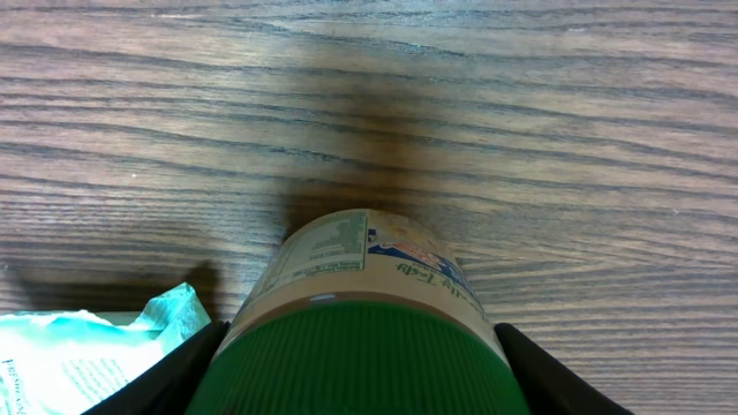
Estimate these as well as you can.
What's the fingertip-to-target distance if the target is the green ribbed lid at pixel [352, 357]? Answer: About 41 mm.
